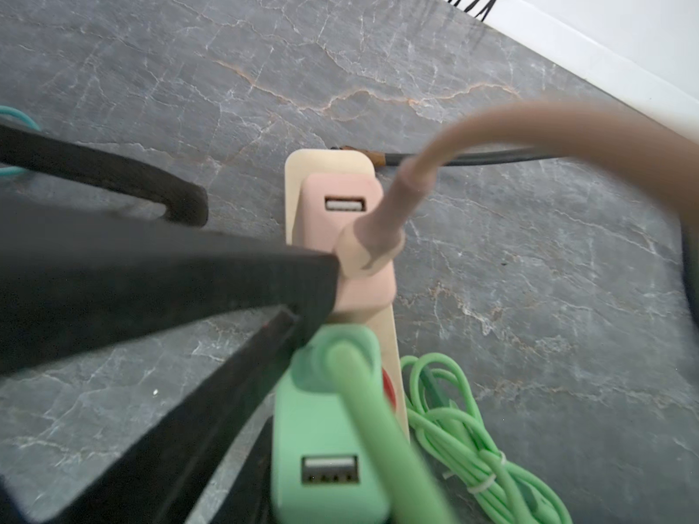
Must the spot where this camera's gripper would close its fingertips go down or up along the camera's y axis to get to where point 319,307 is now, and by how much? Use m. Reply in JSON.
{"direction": "up", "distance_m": 0.040}

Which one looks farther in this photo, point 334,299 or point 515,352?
point 515,352

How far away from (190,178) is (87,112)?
7.4 cm

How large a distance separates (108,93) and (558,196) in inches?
11.59

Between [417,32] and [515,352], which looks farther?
[417,32]

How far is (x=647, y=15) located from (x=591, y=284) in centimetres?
21.7

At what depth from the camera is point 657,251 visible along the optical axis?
20.9 cm

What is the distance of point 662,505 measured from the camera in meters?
0.156

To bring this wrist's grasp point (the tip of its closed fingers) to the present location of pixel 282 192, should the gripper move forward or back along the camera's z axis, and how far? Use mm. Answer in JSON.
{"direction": "forward", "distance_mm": 74}

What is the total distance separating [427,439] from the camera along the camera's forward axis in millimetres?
128

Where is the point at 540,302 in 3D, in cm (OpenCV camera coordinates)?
(11.0, 2.2, 18.0)

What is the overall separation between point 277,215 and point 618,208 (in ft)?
0.759

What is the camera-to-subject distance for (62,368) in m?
0.121

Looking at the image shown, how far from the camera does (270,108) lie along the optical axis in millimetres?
186

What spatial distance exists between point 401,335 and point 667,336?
164 mm

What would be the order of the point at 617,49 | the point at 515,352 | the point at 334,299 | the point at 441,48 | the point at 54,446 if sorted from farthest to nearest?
the point at 617,49, the point at 441,48, the point at 515,352, the point at 54,446, the point at 334,299

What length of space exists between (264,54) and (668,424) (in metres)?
0.317

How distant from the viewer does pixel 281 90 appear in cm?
19.3

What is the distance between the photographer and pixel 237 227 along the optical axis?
157mm

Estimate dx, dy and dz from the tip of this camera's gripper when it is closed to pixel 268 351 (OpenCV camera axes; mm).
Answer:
(-10, -33, -37)

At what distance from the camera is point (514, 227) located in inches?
7.61

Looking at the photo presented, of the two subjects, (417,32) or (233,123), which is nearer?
(233,123)

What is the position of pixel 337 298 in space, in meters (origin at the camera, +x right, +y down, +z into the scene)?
(-0.004, 0.009, 0.079)

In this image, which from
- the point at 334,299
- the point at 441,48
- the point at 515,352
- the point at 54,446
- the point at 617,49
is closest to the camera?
the point at 334,299

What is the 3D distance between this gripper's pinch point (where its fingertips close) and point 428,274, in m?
0.101

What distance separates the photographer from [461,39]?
24.4 cm

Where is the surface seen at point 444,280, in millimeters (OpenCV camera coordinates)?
(53, 10, 172)
